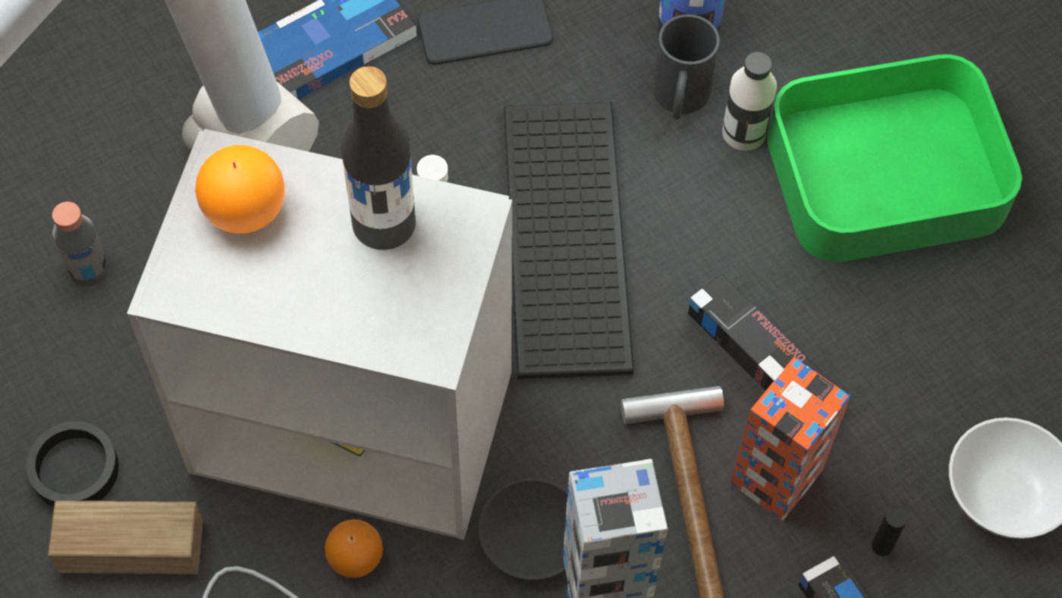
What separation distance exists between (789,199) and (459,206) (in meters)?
0.564

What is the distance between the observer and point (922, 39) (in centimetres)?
233.3

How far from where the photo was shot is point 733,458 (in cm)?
206.7

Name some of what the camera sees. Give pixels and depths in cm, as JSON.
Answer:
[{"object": "bottle", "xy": [79, 245], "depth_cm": 208.1}, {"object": "box", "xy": [332, 40], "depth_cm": 229.3}]

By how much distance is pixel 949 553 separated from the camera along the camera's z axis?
201.9cm

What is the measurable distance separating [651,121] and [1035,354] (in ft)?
1.722

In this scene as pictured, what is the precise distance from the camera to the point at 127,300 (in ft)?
7.053

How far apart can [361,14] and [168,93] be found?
0.254m

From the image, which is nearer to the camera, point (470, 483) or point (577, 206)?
point (470, 483)

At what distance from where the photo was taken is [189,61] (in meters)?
2.305

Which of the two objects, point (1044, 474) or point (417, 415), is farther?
point (1044, 474)

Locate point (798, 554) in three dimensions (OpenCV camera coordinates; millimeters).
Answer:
(285, 272, 2016)

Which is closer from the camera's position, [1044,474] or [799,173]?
[1044,474]

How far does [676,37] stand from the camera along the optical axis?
88.59 inches

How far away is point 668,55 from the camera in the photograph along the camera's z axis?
2190 millimetres

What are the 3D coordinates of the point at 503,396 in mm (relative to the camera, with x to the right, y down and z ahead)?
(-31, 108, 2087)

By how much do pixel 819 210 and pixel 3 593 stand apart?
100.9 centimetres

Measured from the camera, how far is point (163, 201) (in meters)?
2.212
